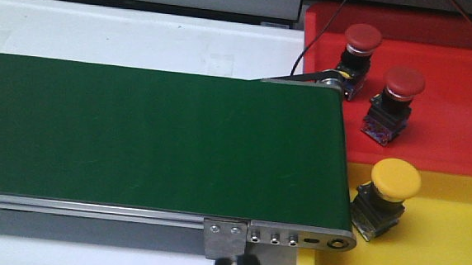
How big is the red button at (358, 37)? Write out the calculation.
Real size ≈ 3.5 cm
Endpoints: (346, 37), (381, 37)
Size in the image = 381 - 346 = 35 px
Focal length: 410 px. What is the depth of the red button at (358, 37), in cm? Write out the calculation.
Depth = focal length * real size / size in the image = 410 * 3.5 / 35 = 41.0 cm
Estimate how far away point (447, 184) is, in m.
0.383
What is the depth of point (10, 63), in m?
0.375
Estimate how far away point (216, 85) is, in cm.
37.5
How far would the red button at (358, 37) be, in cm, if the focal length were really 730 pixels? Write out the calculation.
Depth = focal length * real size / size in the image = 730 * 3.5 / 35 = 73.0 cm
